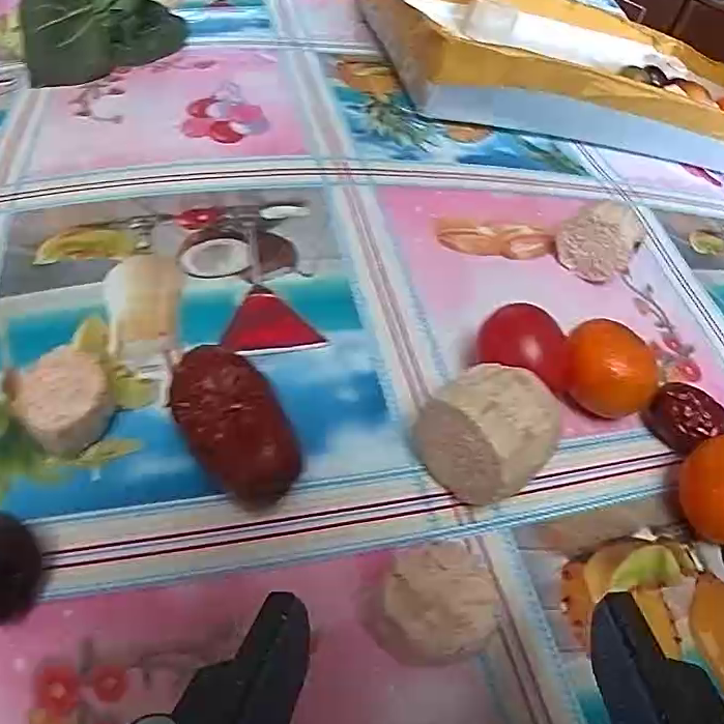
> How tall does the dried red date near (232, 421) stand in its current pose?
It stands 0.9in high.
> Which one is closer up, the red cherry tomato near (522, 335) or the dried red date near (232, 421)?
The dried red date, it seems.
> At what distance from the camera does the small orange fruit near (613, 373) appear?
It's roughly 7.6in from the lens.
